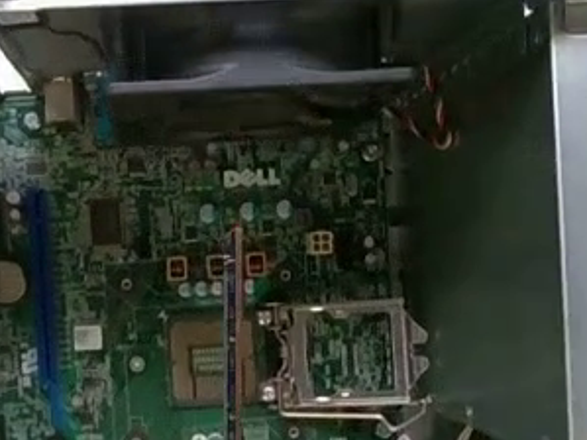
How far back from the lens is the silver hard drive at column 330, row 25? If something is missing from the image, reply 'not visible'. not visible
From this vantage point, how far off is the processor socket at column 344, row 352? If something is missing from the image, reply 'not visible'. 14.6 inches
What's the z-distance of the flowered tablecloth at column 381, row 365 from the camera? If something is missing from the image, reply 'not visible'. not visible
